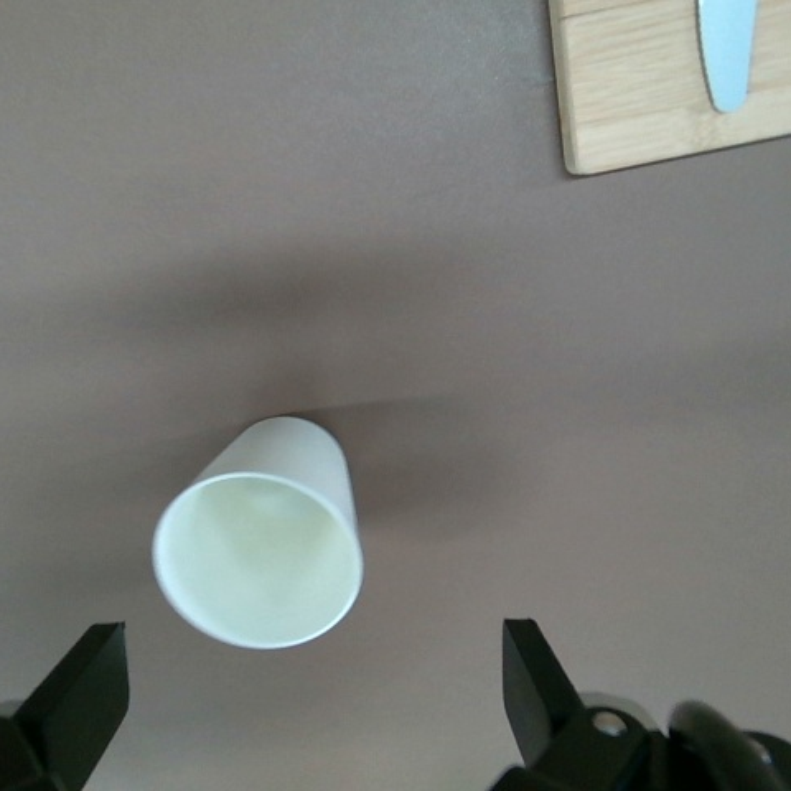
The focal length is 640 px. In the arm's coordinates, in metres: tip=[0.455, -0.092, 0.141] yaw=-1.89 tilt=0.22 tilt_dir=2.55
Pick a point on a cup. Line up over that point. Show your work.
Cup: pixel (229, 569)
Where the gripper would land: (336, 498)
Error right in the image ≈ -0.046 m
Error up in the image ≈ -0.042 m
Image right, in the arm's axes = (cos(yaw), sin(yaw)) = (cos(-1.89), sin(-1.89)) = (-0.314, -0.949)
Image up, in the arm's axes = (-sin(yaw), cos(yaw)) = (0.949, -0.314)
Move = error right · image right + error up · image up = -0.046 · (-0.314, -0.949) + (-0.042) · (0.949, -0.314) = (-0.025, 0.057) m
New position = tip + move = (0.455, -0.092) + (-0.025, 0.057) = (0.430, -0.035) m
Distance to move = √((-0.025)² + 0.057²) = 0.062 m
Lined up to begin with (within 0.02 m)? 0.062 ≥ 0.02, so no
